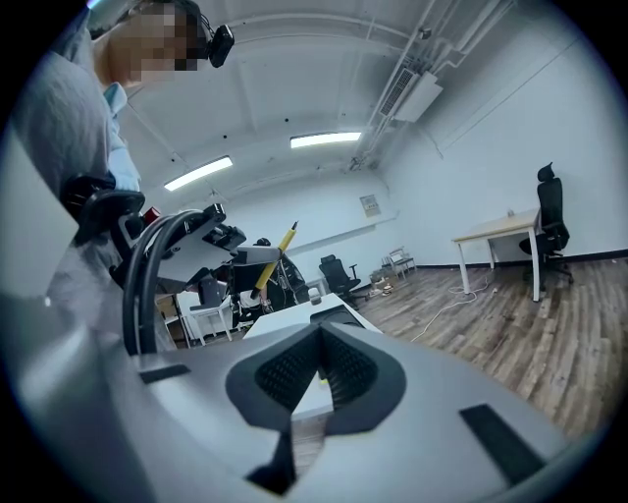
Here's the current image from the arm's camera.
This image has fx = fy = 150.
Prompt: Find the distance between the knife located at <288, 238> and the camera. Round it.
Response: 0.25 m

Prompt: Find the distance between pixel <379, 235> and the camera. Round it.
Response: 3.55 m

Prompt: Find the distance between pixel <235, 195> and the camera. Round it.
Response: 3.10 m

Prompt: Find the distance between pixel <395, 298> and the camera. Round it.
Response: 2.29 m

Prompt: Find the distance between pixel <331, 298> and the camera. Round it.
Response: 1.02 m

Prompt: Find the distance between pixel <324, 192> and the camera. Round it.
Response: 3.45 m

